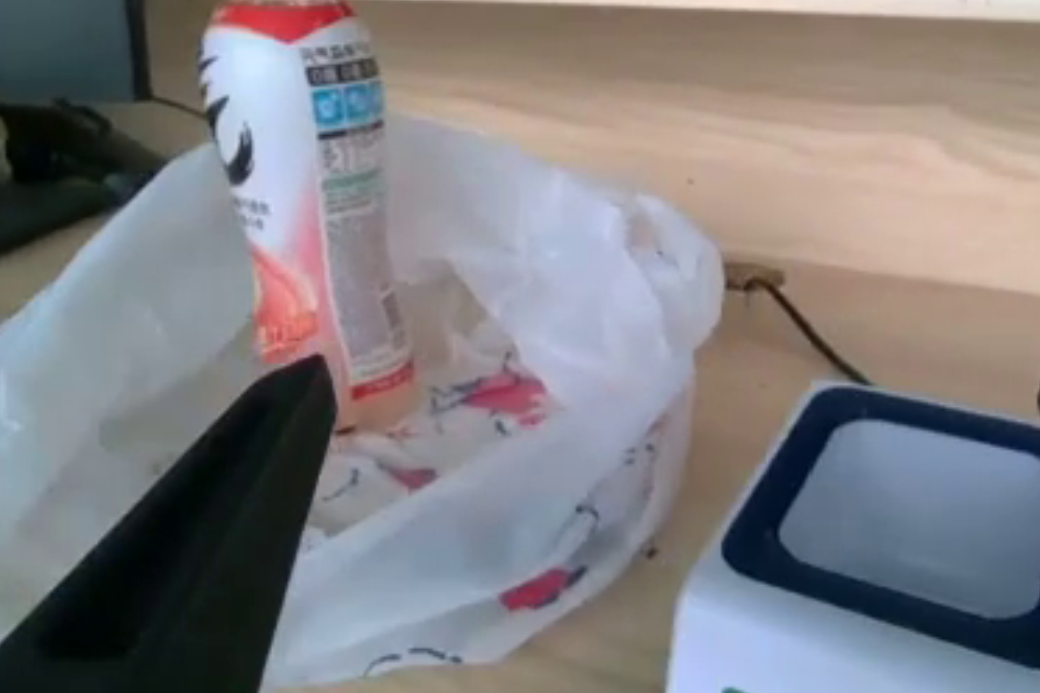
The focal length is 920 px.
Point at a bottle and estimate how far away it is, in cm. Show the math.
Location: (286, 68)
Edge pixels: (236, 203), (381, 174)
Apparent size = sqrt((381 - 236)^2 + (203 - 174)^2) = 148 px
Physical size: about 5.6 cm
Depth = focal length * physical size / apparent size = 920 * 5.6 / 148 = 34.8 cm
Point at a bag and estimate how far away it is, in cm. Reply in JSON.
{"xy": [493, 507], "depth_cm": 29.6}
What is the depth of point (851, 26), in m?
0.504
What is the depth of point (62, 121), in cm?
71.3
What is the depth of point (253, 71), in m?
0.326
